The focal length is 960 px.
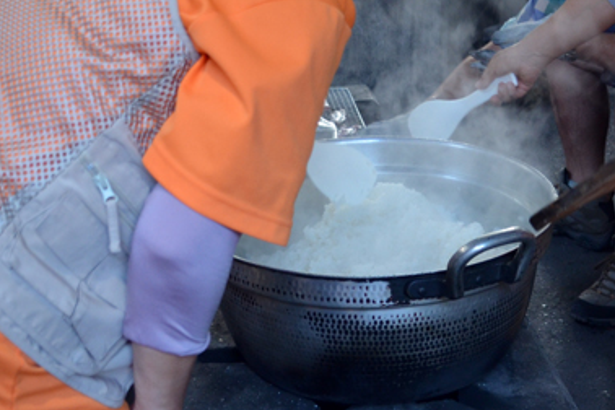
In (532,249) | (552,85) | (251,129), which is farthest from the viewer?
(552,85)

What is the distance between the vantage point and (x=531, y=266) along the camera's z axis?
2.00 metres

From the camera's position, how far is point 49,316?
1375 mm

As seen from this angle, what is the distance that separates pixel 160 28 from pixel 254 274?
735mm

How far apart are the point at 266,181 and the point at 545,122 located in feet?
16.7

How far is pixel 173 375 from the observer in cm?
143

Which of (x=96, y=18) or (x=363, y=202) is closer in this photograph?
(x=96, y=18)

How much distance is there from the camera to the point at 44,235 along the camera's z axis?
52.7 inches

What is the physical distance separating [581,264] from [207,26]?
11.1ft

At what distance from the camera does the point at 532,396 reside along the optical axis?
2.15m

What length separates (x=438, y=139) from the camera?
2.59 meters

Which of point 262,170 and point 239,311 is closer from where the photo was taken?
point 262,170

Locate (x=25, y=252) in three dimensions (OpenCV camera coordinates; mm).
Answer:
(-362, 62, 1341)

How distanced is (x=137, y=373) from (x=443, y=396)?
2.87ft

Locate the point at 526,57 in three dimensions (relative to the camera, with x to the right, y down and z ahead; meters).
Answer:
(0.58, -0.39, 2.49)

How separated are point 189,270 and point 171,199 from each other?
101mm

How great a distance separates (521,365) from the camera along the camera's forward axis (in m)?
2.28

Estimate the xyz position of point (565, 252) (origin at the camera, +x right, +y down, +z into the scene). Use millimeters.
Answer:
(1203, 226, 4391)

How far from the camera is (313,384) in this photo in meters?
1.99

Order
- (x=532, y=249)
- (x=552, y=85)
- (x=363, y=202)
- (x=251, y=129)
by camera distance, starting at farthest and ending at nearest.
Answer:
1. (x=552, y=85)
2. (x=363, y=202)
3. (x=532, y=249)
4. (x=251, y=129)

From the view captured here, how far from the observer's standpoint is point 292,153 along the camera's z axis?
126 centimetres

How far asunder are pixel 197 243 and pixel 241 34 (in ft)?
0.89
